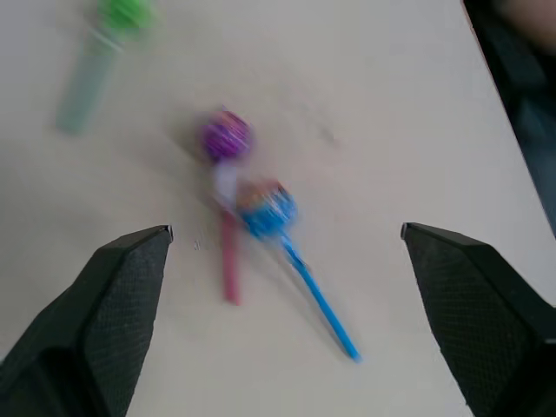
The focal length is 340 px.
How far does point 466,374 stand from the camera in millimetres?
73

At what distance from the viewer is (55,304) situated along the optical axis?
63 millimetres

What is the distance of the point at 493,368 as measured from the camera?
0.064 m

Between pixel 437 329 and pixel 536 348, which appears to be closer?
pixel 536 348

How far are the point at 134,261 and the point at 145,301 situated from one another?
12 millimetres

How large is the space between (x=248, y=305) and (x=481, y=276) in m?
0.139

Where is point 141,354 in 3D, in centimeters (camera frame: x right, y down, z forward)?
(-3.1, 3.4, 8.0)

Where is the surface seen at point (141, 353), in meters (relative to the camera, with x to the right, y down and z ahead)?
(-0.031, 0.034, 0.080)

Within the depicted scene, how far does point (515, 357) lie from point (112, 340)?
7.3cm

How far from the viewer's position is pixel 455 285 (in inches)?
3.02

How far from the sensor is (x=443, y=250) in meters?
0.082

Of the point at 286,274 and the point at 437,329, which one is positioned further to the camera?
the point at 286,274

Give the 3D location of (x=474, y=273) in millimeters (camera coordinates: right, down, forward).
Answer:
(41, 13, 70)

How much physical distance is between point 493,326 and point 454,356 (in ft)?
0.058

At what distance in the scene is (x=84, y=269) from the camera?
70 mm

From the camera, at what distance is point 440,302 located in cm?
8.4

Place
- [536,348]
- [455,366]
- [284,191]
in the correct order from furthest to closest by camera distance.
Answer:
1. [284,191]
2. [455,366]
3. [536,348]

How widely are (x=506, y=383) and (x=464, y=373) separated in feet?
0.042

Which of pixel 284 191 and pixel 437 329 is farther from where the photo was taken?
pixel 284 191

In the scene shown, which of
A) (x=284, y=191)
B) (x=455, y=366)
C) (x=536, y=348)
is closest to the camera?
(x=536, y=348)

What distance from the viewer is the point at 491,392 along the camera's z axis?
65 millimetres

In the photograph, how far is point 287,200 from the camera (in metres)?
0.190
